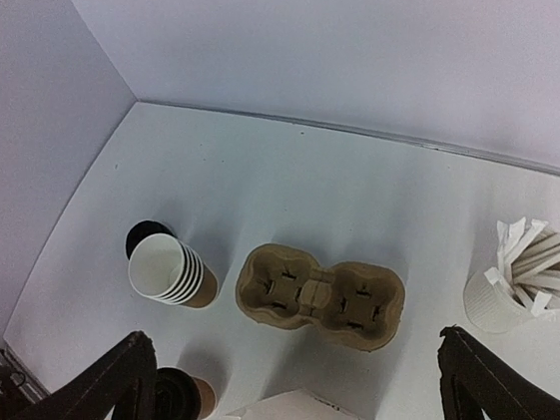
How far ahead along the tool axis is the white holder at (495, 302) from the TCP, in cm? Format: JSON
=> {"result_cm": 17.0}
